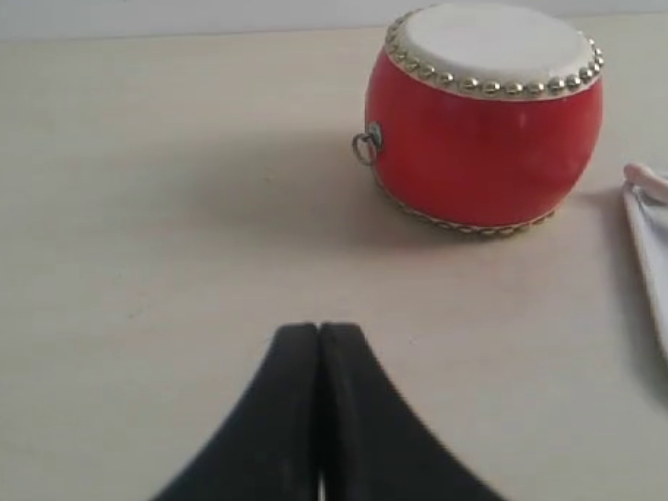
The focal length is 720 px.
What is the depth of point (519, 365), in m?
0.35
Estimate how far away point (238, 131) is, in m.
0.52
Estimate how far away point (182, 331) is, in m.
0.36
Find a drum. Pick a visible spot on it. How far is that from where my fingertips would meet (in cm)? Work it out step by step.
Where the fingertips would meet: pixel (320, 375), depth ≈ 12.0 cm
Drum: pixel (484, 95), depth ≈ 37.2 cm
Forward = object depth - fingertip depth = 37.2 - 12.0 = 25.2 cm
Right of the fingertips ≈ 8.8 cm
Down from the fingertips ≈ -7.7 cm
Straight-line distance = √(forward² + right² + down²) = √(25.2² + 8.8² + (-7.7)²) = 27.8 cm
